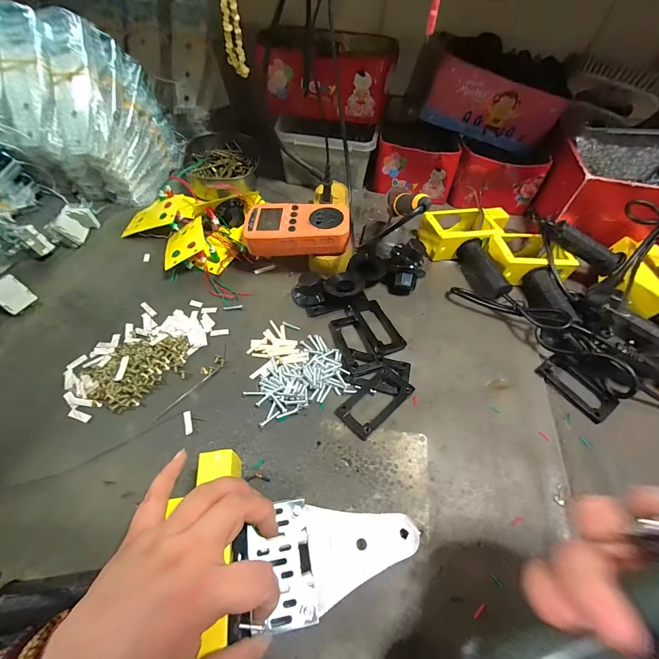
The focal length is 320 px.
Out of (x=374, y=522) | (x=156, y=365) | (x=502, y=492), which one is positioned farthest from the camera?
(x=156, y=365)

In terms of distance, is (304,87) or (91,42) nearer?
(91,42)

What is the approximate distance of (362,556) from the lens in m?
0.244

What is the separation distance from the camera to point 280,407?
1.052 ft

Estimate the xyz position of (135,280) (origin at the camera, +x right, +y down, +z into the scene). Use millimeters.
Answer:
(-249, -63, 414)

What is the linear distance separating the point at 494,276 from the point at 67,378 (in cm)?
49.3

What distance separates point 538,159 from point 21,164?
2.765 feet

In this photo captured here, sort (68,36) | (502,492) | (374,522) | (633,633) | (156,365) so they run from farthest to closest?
(68,36), (156,365), (502,492), (374,522), (633,633)

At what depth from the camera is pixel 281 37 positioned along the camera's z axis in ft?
1.541

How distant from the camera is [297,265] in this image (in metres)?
0.441

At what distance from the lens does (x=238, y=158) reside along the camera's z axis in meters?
0.593

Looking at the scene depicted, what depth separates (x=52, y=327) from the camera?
14.55 inches

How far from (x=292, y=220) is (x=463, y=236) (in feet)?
0.767

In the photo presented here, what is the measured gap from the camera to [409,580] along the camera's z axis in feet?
0.816

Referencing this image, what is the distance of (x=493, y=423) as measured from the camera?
1.071 ft

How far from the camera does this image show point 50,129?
0.455 metres

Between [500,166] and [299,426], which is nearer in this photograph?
[299,426]

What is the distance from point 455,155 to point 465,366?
347mm

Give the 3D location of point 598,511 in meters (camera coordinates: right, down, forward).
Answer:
(0.131, 0.089, 0.157)

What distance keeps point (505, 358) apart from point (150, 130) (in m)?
0.616

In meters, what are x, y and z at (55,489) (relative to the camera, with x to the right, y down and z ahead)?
(-0.235, 0.138, 0.277)

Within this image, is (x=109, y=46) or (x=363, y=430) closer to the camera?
(x=363, y=430)

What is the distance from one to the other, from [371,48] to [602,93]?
365 millimetres
